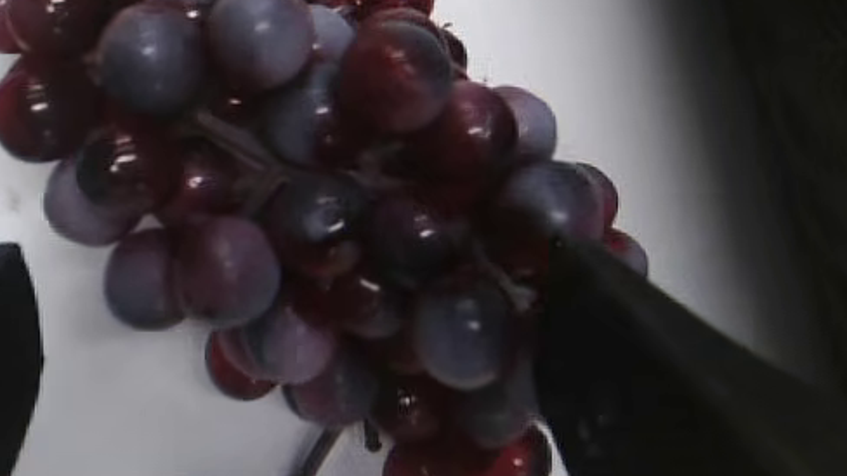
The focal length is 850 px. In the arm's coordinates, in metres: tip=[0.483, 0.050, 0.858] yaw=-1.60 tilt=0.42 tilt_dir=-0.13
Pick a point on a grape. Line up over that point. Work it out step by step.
Grape: at (283, 165)
Going straight down, the gripper lands at: (285, 282)
Gap right in the image ≈ 0.000 m
Gap up in the image ≈ 0.019 m
Image right, in the arm's axes = (cos(yaw), sin(yaw)) = (cos(-1.60), sin(-1.60)) = (-0.029, -1.000)
Image up, in the arm's axes = (-sin(yaw), cos(yaw)) = (1.000, -0.029)
Move = gap right × image right + gap up × image up = 0.000 × (-0.029, -1.000) + 0.019 × (1.000, -0.029) = (0.019, -0.001) m
Target = tip + move = (0.483, 0.050) + (0.019, -0.001) = (0.502, 0.049) m
Distance to move = √(0.019² + (-0.001)²) = 0.019 m
Lined up already (within 0.02 m)? 0.019 < 0.02, so yes
